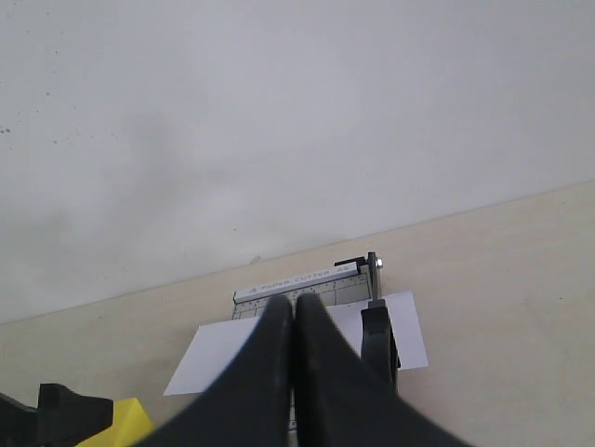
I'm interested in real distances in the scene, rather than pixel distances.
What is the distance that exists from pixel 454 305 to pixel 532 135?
27.6cm

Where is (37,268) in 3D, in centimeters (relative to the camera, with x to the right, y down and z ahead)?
(-44.6, 11.2, 79.9)

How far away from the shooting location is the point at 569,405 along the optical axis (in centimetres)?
37.0

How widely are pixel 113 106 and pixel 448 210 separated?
1.677 ft

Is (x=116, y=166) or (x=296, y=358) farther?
(x=116, y=166)

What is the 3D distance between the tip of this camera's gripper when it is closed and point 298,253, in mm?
619

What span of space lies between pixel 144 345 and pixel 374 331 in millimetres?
434

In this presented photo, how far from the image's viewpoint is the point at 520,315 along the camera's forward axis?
472mm

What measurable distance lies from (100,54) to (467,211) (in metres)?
0.56

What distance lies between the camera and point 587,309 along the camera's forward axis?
0.45 meters

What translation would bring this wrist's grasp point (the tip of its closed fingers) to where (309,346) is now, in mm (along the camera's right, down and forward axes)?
(3, -4, -31)

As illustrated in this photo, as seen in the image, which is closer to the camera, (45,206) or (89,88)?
(89,88)

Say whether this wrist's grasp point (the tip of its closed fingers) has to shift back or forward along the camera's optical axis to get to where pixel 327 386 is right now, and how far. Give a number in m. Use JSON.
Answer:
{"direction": "back", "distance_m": 0.045}

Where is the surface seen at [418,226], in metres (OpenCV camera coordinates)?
(0.185, 0.034, 0.691)

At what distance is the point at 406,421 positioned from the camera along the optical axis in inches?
2.57

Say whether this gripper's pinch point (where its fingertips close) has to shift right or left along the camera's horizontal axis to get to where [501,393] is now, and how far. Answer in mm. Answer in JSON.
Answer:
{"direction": "right", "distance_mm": 178}

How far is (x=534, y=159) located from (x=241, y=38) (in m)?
0.43

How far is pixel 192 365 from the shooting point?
51.3cm

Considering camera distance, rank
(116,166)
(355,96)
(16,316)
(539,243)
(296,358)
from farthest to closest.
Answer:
(16,316)
(116,166)
(355,96)
(539,243)
(296,358)

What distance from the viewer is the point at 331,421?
0.07 meters

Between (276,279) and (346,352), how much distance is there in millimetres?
611

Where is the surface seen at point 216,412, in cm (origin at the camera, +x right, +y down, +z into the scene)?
(-1.2, 3.0, 6.7)

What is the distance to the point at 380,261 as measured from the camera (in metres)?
0.60

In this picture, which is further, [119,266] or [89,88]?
[119,266]

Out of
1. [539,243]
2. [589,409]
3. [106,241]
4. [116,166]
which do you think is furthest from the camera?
[106,241]

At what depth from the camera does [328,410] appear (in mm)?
68

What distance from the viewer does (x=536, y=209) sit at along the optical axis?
0.63 m
